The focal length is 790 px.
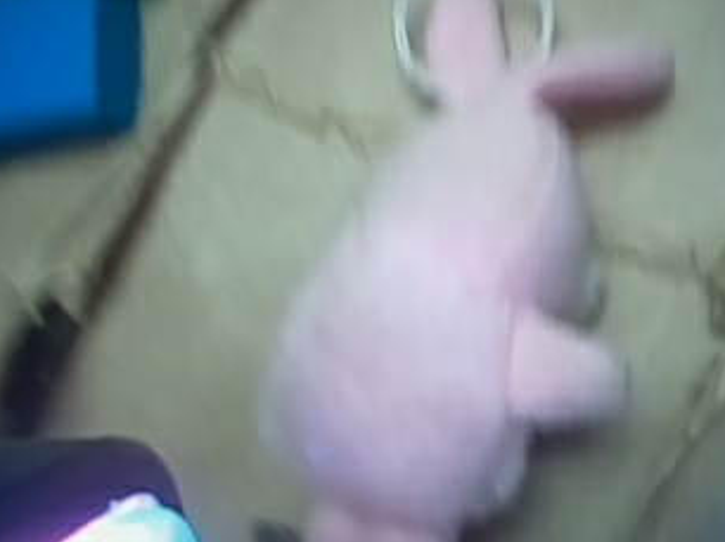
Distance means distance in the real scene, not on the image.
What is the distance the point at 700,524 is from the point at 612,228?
4.8 cm

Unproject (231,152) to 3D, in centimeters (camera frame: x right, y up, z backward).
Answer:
(-2.4, 2.2, -14.5)

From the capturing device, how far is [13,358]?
13.5 cm

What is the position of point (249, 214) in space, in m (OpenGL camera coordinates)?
(-0.020, 0.010, -0.144)

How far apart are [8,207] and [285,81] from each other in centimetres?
5.8

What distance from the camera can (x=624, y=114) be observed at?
0.130 metres

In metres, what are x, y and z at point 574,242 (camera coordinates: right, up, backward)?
(0.029, 0.004, -0.108)

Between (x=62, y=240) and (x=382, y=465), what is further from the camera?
(x=62, y=240)

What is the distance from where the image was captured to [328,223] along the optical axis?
141 millimetres

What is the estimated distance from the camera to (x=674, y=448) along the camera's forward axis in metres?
0.119

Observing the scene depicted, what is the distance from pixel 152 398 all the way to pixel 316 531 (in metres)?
0.046

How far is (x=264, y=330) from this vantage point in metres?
0.141

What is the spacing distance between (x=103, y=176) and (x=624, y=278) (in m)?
0.093

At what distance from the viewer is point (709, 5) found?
0.128m

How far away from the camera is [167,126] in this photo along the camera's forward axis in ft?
0.473

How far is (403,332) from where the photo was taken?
10.1 centimetres

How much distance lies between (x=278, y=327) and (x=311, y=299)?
0.033m

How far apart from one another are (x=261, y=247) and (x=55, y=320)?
38 mm

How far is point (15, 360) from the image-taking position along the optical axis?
0.137m

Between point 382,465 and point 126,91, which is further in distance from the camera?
point 126,91
